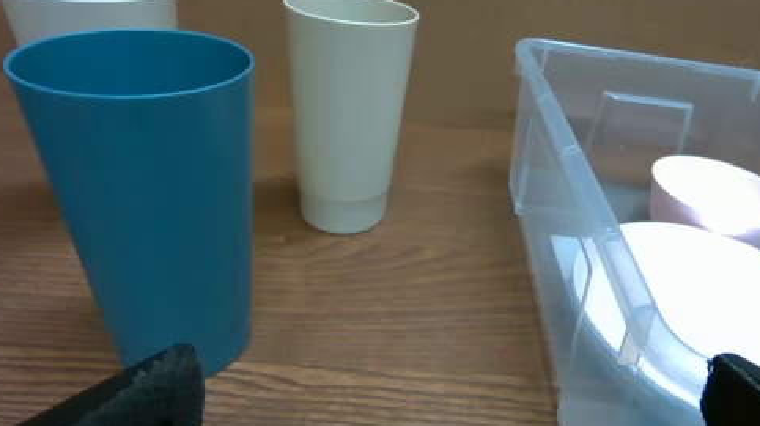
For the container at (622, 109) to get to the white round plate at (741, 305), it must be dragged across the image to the right.
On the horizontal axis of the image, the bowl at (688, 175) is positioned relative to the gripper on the right.
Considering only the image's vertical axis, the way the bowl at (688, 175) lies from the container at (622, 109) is down.
